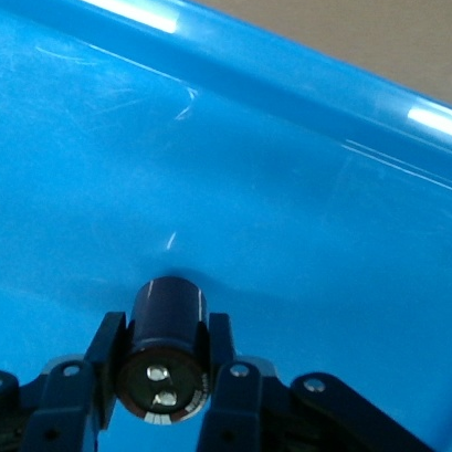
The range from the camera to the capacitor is 12.9 cm.
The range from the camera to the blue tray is 17.1 cm.
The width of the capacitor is 2.7 cm.
